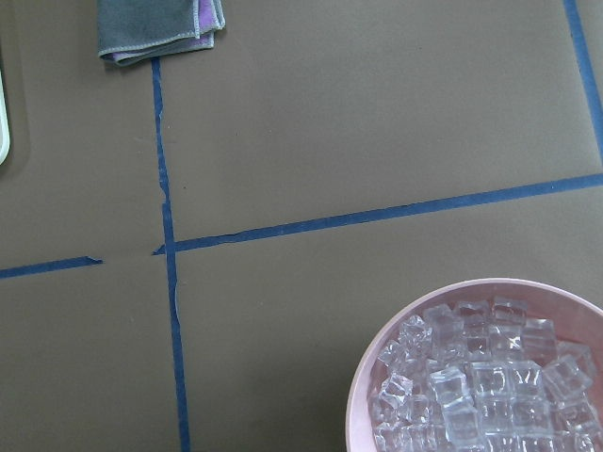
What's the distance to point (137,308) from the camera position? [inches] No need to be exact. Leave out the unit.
17
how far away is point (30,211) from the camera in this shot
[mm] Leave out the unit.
469
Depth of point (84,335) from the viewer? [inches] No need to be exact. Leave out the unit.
17
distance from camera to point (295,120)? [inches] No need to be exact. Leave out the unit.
17
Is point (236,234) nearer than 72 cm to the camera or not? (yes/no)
Yes
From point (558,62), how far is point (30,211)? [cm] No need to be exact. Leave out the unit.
54
